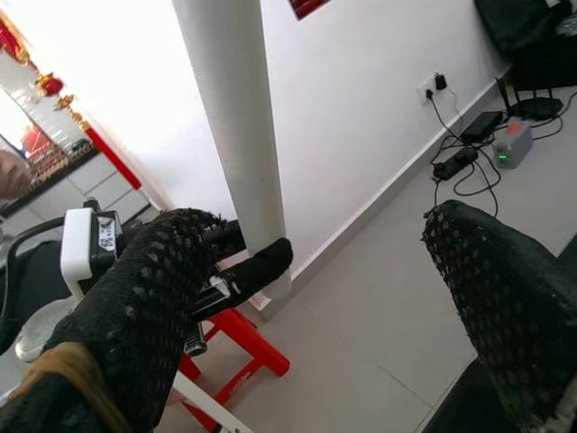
Operator: Which of the point at 386,185 and the point at 140,130 is the camera farther from?
Robot: I'd go with the point at 386,185.
Operator: Which of the point at 499,295 and the red stool near 256,345 is the camera farther from?
Robot: I'd go with the red stool near 256,345.
Operator: Which of the point at 533,247 and the point at 28,18 is the camera farther from?
Robot: I'd go with the point at 28,18.
Operator: Which of the point at 73,40 and the point at 185,198 is the camera farther from?
Robot: I'd go with the point at 185,198.
Operator: Distance of the red stool near 256,345 relative to the point at 185,198?
Robot: Estimated: 51.0 cm.
Operator: Calculate the distance from the point at 28,18 to the point at 73,40.
Robot: Around 9.7 cm, point to point.
